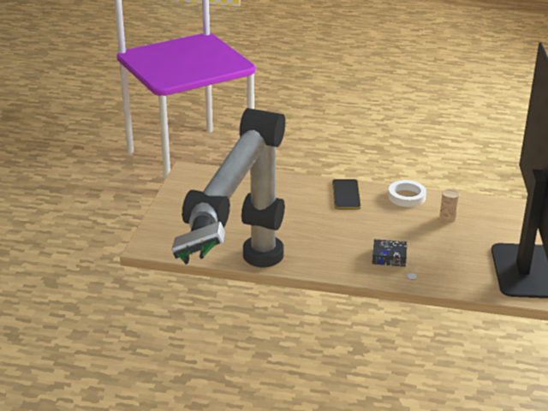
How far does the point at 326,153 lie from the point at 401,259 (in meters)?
1.763

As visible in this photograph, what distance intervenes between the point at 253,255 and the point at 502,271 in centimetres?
62.1

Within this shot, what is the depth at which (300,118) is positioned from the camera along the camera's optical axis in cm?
444.2

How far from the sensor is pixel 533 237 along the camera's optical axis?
7.729ft

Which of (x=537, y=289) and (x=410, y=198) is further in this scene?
(x=410, y=198)

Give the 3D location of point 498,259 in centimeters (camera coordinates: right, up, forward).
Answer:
(56.9, -13.8, 246.8)

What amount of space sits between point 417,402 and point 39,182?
1.861 metres

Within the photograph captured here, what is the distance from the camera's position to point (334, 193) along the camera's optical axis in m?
2.734

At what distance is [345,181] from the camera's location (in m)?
2.793

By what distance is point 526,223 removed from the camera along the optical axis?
7.737ft

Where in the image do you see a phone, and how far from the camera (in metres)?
(346, 194), 2.730 metres

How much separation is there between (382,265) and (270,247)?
0.942 feet

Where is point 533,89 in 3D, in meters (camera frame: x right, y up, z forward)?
(0.654, 0.292, 2.452)

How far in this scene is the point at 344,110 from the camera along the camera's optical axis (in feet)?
14.818

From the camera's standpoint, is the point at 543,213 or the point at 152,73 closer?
the point at 543,213

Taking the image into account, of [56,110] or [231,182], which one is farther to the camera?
[56,110]

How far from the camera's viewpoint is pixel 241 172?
88.09 inches

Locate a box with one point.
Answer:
(390,253)

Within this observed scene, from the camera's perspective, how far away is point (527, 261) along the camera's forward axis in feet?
7.855
